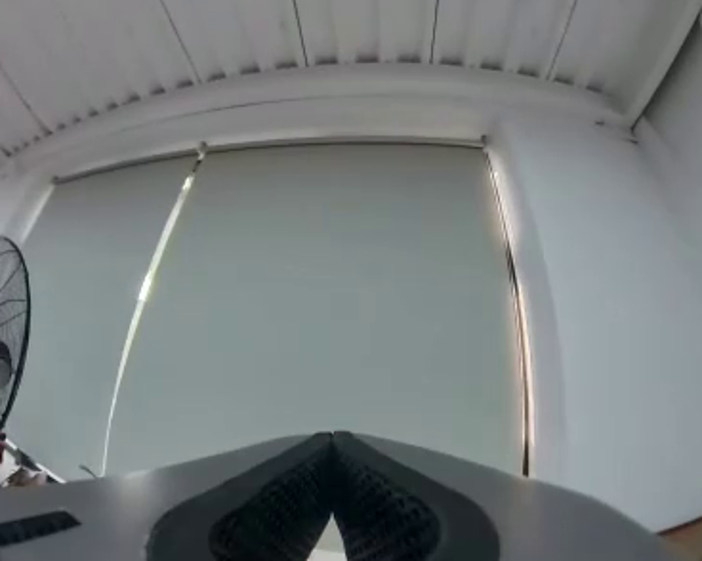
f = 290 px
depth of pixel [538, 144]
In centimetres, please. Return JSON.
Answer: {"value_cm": 125.9}
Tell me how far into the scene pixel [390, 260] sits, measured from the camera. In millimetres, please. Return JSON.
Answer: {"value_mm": 1241}
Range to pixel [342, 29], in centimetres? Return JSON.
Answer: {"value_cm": 129.9}
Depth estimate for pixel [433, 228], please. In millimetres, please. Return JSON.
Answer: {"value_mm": 1301}
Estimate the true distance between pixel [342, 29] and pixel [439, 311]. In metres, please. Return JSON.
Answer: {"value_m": 1.562}
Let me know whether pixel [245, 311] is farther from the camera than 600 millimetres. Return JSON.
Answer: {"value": true}
